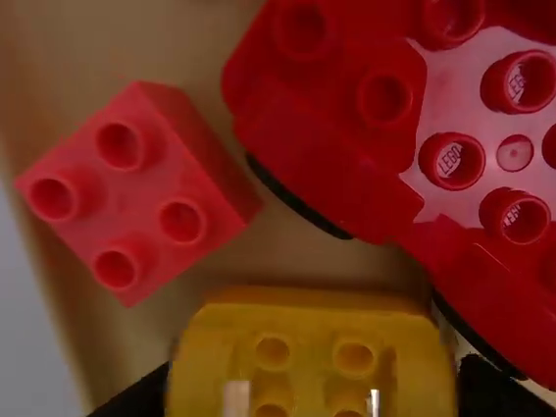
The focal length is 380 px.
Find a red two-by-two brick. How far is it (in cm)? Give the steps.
Location: (136, 190)
Opposite edges: (68, 246), (215, 136)
Span in the image = sqrt((215 - 68)^2 + (246 - 136)^2) = 184 px
True span ≈ 3.7 cm
Depth = focal length * true span / span in the image = 380 * 3.7 / 184 = 7.6 cm
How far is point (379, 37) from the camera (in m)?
0.061
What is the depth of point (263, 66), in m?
0.063
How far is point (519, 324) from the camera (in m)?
0.073
